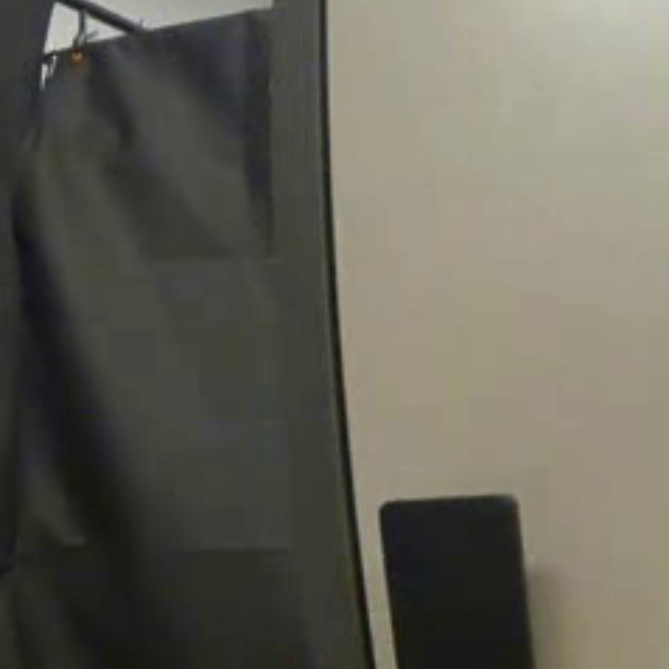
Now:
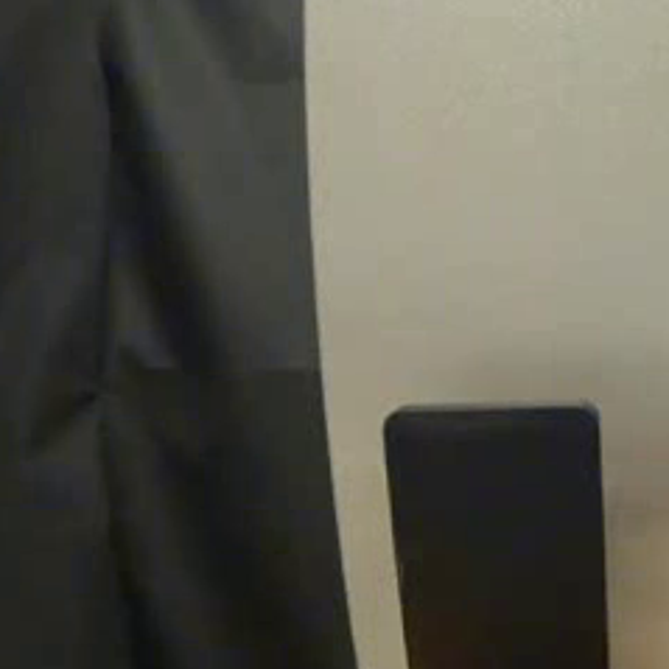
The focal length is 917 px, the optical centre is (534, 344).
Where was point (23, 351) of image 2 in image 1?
out of view
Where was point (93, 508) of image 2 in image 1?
out of view
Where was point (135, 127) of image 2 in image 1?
[47, 296]
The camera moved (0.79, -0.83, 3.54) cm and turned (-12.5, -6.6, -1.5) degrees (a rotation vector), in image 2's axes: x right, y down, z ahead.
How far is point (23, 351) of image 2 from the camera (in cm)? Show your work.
Same point in image 1: out of view, so can't triangulate
Depth by eye ~ 105.0 cm
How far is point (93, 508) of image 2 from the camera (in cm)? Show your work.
Same point in image 1: out of view, so can't triangulate
Depth by eye ~ 108.1 cm
